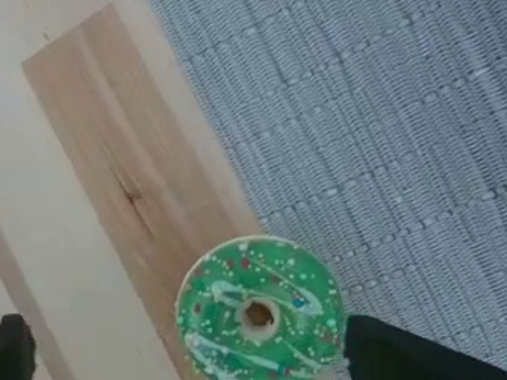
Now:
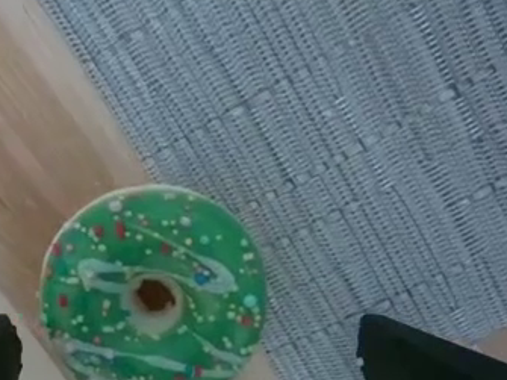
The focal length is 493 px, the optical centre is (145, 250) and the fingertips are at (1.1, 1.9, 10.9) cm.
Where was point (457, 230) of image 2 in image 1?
[493, 294]
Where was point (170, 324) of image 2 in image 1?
[268, 335]
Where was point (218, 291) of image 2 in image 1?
[309, 313]
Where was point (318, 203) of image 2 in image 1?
[386, 263]
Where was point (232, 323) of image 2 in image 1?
[316, 337]
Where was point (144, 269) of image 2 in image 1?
[256, 292]
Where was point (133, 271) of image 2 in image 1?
[248, 293]
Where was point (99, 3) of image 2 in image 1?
[242, 111]
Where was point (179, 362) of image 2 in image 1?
[274, 362]
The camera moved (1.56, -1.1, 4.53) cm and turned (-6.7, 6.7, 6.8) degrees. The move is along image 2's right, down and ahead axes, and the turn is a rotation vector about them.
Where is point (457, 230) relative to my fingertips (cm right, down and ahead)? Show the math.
In image 1: (493, 294)
Lens distortion: small
With the camera's turn undone = (493, 294) rotated by (6.7, -6.7, -6.8) degrees = (412, 200)
Disparity in x = 412 - 457 = -45 px
Pixels from centre = 412 - 145 = 267 px
Depth = (focal length · move right - pixels from centre · move ahead) / disparity = (493 · 1.56 - 267 · 4.53) / (-45) = (769.08 - 1209.51) / (-45) = -440.43 / (-45) = 9.8 cm
Right of the camera = (x - centre x) · depth / focal length = (457 - 145) · 9.8 / 493 = 6.2 cm
Down from the camera = (y - centre y) · depth / focal length = (230 - 250) · 9.8 / 493 = -0.4 cm
Offset = (right, down, depth) - fingertips = (6.2, -0.4, 9.8) - (1.1, 1.9, 10.9) = (5.1, -2.3, -1.1) cm
Between the fingers? no
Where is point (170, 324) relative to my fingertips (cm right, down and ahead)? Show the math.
In image 1: (268, 335)
Lens distortion: small
With the camera's turn undone = (268, 335) rotated by (6.7, -6.7, -6.8) degrees = (213, 264)
Disparity in y = 264 - 324 = -60 px
Pixels from centre = 264 - 250 = 14 px
Depth = (focal length · move down - pixels from centre · move ahead) / disparity = (493 · (-1.1) - 14 · 4.53) / (-60) = (-542.3 - 63.42) / (-60) = -605.72 / (-60) = 10.1 cm
Right of the camera = (x - centre x) · depth / focal length = (170 - 145) · 10.1 / 493 = 0.5 cm
Down from the camera = (y - centre y) · depth / focal length = (324 - 250) · 10.1 / 493 = 1.5 cm
Offset = (right, down, depth) - fingertips = (0.5, 1.5, 10.1) - (1.1, 1.9, 10.9) = (-0.6, -0.4, -0.8) cm
Between the fingers? yes
